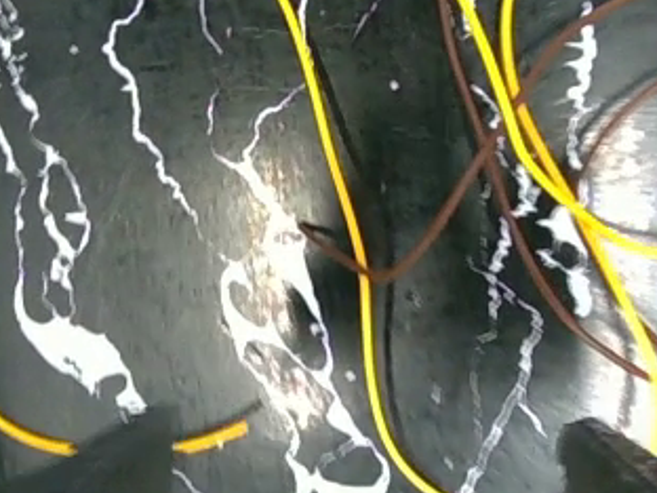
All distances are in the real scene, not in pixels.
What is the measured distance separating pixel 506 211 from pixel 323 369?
5.9cm

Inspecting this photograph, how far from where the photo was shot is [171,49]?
0.20 metres

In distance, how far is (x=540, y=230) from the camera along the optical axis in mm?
190

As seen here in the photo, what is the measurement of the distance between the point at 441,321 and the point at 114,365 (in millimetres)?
85

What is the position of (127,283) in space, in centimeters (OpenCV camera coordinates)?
(-5.0, 1.0, 20.9)

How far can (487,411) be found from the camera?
19.9 centimetres

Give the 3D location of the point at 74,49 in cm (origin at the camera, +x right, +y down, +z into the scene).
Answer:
(-5.9, -4.6, 20.1)

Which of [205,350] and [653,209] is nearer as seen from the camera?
[653,209]

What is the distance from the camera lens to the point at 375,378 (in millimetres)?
203

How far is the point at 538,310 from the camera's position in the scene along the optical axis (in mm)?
193

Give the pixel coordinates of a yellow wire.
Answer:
(350, 222)

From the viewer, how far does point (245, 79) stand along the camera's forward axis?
196mm

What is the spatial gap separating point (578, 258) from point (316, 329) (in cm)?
6.5

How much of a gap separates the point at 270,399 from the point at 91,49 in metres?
0.09

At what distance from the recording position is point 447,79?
7.41 inches

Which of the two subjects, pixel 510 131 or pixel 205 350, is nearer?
pixel 510 131

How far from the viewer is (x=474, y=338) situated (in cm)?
19.7

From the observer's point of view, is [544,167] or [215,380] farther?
[215,380]
